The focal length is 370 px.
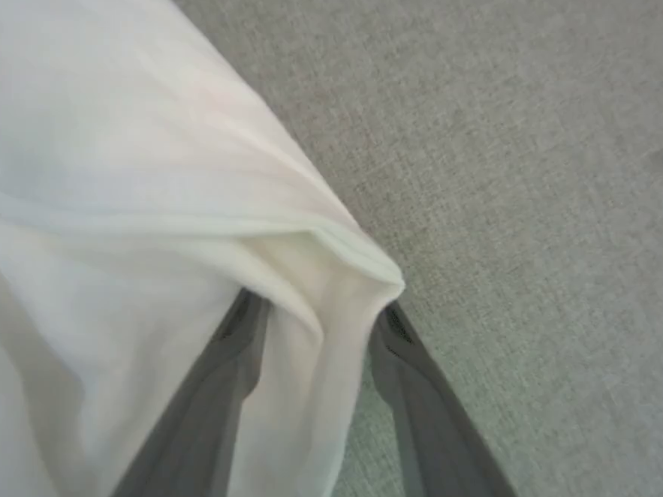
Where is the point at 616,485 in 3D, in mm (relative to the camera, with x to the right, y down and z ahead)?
(94, 78, 124)

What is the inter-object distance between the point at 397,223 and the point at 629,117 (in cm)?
9.1

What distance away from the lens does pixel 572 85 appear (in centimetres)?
12.2

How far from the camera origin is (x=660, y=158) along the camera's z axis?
0.429ft

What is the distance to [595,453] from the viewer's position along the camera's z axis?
0.122 metres

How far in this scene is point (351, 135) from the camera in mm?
106

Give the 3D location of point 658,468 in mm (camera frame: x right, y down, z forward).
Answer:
(112, 75, 128)

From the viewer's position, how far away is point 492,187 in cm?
11.2

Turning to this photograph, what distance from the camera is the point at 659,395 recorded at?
5.08 inches

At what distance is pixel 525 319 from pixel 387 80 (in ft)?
0.266

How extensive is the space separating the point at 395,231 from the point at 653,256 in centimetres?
9.3

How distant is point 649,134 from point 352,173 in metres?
0.105

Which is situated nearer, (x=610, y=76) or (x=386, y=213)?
(x=386, y=213)

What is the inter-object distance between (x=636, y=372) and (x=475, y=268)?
7.1 cm

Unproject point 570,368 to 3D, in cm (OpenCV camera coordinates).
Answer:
(7.4, 3.7, 11.9)

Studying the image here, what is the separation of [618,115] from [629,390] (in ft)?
0.297

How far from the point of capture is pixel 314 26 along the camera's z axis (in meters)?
0.105

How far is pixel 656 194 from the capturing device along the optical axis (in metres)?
0.130

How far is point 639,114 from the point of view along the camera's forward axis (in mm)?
129
